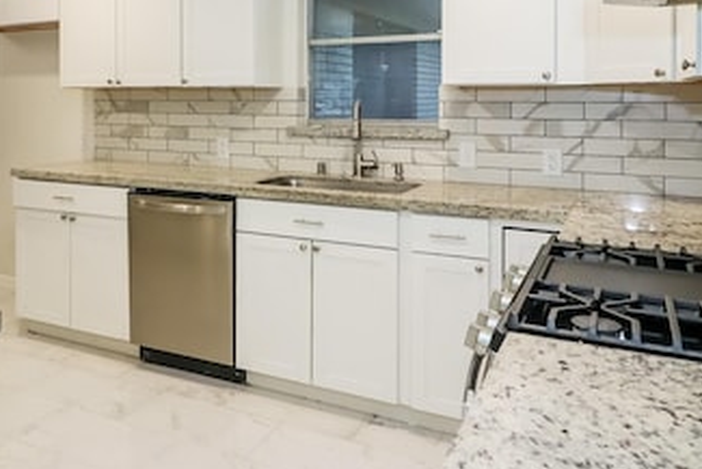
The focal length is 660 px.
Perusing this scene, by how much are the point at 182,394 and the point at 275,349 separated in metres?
0.47

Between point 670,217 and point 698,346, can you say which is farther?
point 670,217

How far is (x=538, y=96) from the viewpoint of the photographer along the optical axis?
9.86ft

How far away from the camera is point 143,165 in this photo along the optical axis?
3.75 metres

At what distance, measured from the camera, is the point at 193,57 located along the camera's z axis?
3298mm

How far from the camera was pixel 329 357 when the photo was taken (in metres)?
2.91

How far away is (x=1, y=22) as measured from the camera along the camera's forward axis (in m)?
3.74

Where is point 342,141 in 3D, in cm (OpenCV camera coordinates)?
(-5, -49, 341)

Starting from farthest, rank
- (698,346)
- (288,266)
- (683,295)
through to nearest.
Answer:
(288,266) → (683,295) → (698,346)

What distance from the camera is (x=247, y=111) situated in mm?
3584

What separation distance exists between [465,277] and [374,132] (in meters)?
1.03

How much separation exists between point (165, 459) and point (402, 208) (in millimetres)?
1290

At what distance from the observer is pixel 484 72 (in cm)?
272

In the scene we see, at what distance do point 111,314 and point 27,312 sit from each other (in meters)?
0.62

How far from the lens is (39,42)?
163 inches

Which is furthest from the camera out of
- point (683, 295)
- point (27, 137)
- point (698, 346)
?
point (27, 137)

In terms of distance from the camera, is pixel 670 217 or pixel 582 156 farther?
pixel 582 156

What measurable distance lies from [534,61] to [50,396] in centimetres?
250

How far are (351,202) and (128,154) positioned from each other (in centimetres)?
187

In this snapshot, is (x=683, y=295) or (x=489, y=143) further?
(x=489, y=143)

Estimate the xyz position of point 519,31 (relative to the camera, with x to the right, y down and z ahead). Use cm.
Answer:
(66, -81, 264)

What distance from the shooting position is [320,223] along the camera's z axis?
111 inches

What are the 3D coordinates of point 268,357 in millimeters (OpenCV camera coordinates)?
(-377, 535, 3019)
